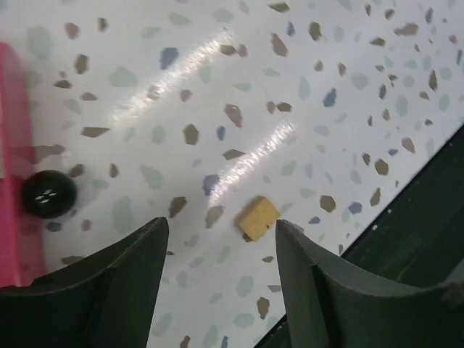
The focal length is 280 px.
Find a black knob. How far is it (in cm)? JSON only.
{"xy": [48, 192], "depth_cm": 16.6}
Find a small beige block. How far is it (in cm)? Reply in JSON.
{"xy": [255, 220], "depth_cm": 23.1}
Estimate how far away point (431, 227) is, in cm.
30.0
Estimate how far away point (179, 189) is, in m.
0.223
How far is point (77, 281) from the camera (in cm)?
6.8
